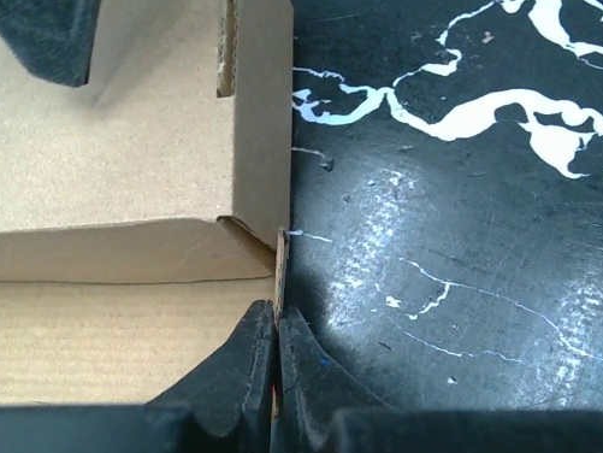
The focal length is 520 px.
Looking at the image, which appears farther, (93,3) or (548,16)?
(548,16)

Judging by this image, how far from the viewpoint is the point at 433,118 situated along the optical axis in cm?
17.3

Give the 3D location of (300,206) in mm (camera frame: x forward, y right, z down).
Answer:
(174, -1, -6)

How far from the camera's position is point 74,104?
0.448ft

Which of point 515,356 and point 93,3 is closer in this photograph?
point 93,3

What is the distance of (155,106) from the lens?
131 mm

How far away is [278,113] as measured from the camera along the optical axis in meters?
0.165

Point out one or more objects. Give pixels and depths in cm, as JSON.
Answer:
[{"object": "open inner panel", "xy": [24, 340], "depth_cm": 17.6}]

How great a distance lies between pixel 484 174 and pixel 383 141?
3.4 cm

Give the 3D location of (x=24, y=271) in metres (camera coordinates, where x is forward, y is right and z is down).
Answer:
(0.166, -0.090, 0.015)

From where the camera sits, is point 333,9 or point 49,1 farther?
point 333,9

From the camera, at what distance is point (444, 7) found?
0.183 meters

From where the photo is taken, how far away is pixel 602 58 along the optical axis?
16.7cm

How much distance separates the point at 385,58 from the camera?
0.598 ft

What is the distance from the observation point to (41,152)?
0.135 meters

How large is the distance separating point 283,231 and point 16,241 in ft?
0.242

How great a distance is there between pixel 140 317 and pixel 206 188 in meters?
0.070
